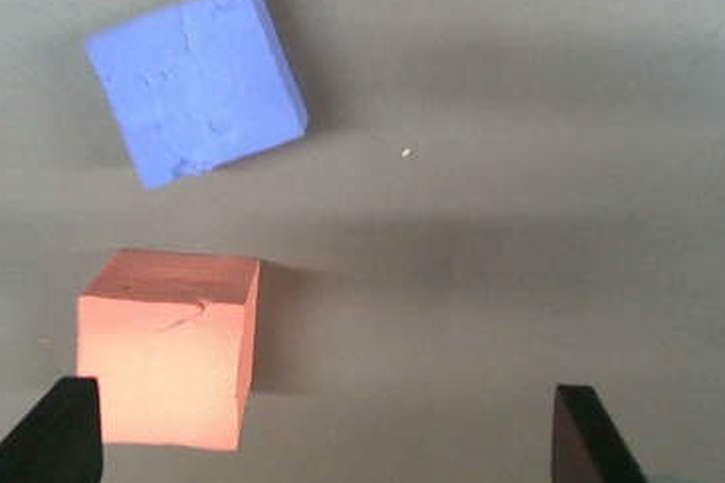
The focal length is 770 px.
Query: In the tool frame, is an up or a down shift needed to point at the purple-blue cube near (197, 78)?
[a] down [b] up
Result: [b] up
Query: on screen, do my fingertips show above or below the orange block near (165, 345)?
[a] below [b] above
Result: [a] below
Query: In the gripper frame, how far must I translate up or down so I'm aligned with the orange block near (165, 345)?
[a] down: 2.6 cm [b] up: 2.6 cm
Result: [a] down: 2.6 cm
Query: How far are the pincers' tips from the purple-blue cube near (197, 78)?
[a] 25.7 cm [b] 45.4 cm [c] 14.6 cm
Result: [c] 14.6 cm
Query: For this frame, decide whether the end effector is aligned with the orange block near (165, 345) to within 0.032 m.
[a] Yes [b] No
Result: [b] No
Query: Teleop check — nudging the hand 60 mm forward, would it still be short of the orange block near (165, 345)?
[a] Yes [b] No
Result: [a] Yes
